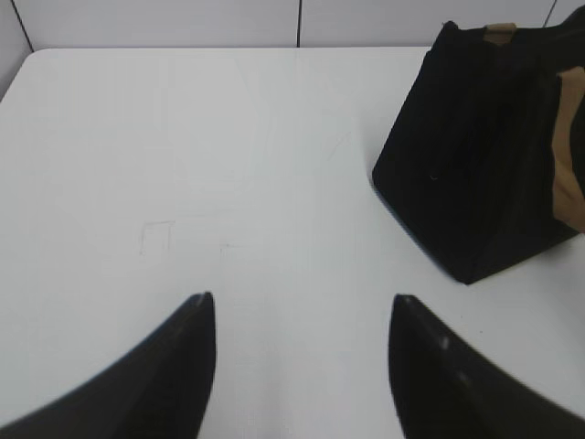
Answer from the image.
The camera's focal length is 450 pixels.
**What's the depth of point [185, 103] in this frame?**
561 mm

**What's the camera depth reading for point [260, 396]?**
320 mm

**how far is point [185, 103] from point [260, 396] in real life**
373 mm

